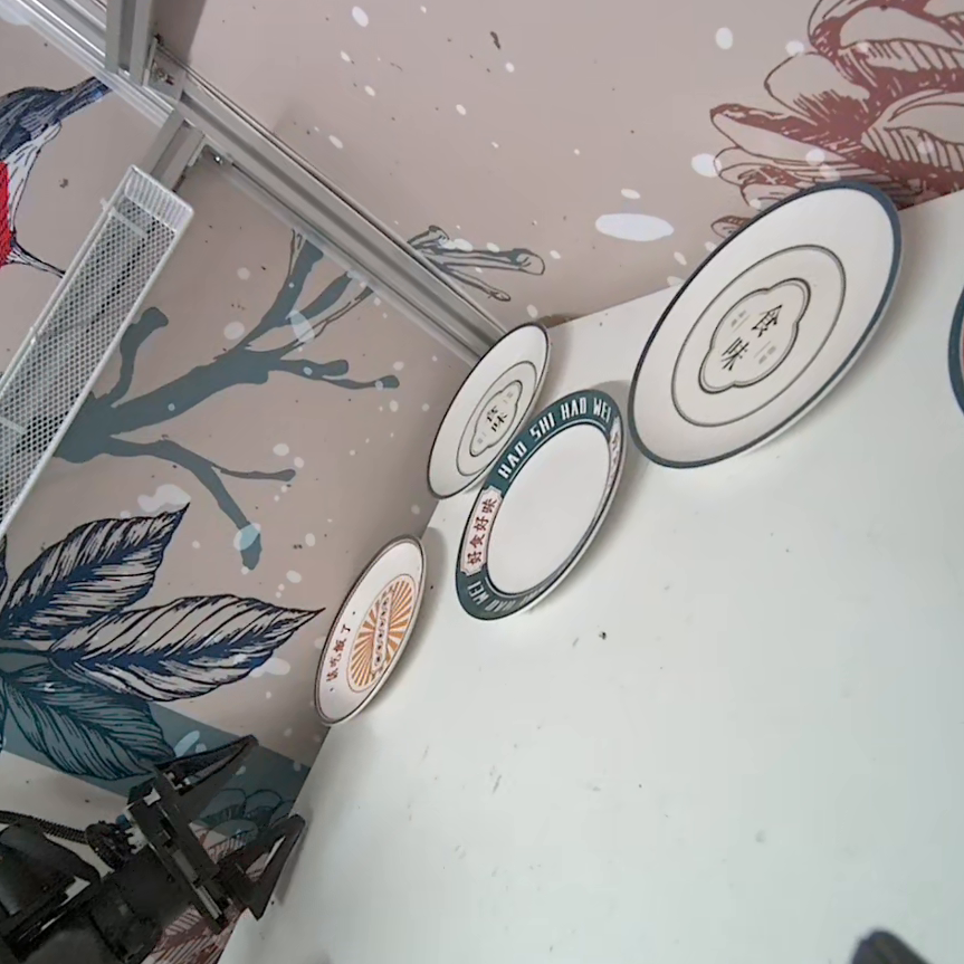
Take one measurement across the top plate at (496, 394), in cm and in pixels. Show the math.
Actual span ≈ 17.6 cm
Edge pixels: (433, 493), (541, 327)
Apparent span = √((541 − 433)² + (493 − 327)²) = 198 px
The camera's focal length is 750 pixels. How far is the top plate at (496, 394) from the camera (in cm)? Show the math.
Distance from the camera = focal length × actual span ÷ apparent span = 750 × 17.6 ÷ 198 = 66.7 cm
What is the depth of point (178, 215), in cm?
59.5
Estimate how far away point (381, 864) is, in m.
0.530
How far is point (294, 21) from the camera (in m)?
0.548
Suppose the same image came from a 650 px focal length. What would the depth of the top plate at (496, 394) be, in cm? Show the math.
Distance from the camera = focal length × actual span ÷ apparent span = 650 × 17.6 ÷ 198 = 57.8 cm
